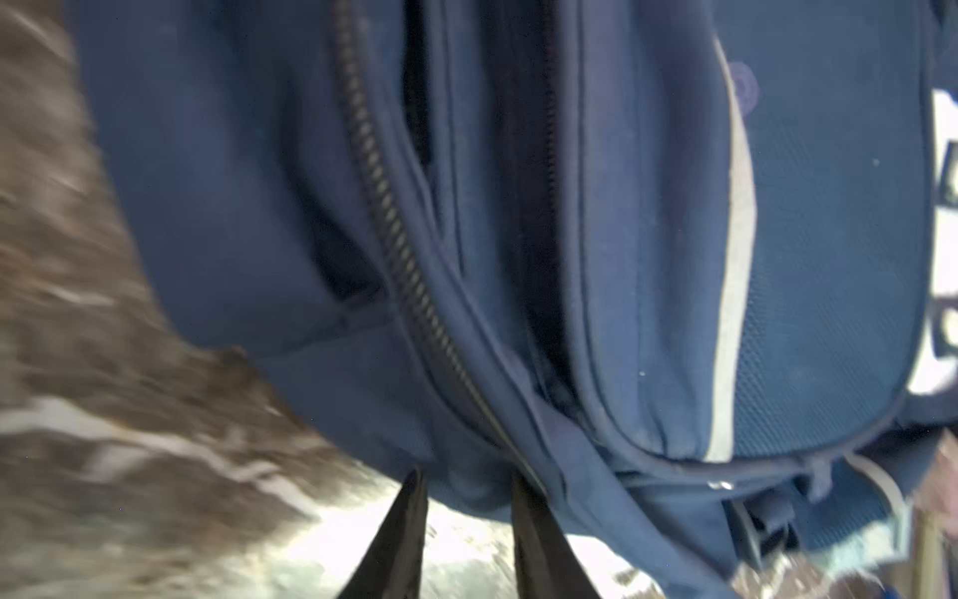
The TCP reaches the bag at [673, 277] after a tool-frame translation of 48 millimetres to the right, 58 millimetres up and 8 millimetres forward.
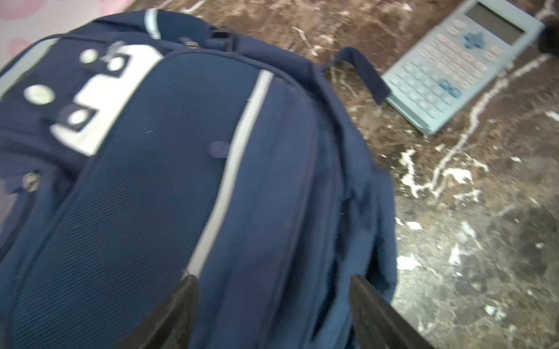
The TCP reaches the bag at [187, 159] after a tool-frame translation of 62 millimetres to the left, 31 millimetres up and 76 millimetres forward.
